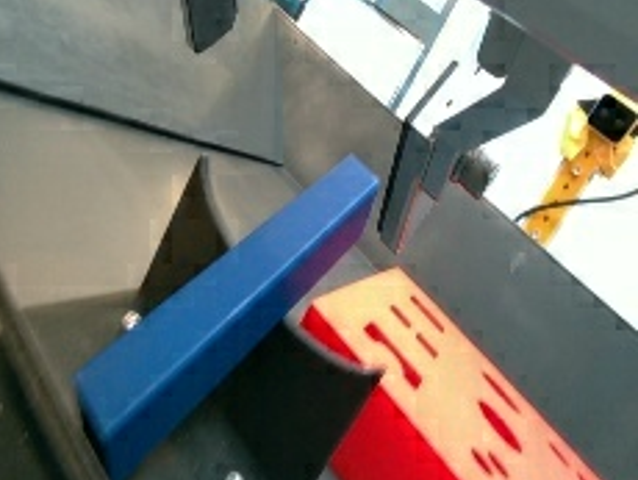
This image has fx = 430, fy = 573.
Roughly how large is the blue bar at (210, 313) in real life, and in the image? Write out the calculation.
Actual size ~ 14.7 cm
Edges: (93, 435), (357, 162)
Apparent size = sqrt((357 - 93)**2 + (435 - 162)**2) = 380 px
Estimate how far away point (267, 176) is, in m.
0.586
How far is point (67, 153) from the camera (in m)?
0.306
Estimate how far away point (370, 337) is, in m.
0.294
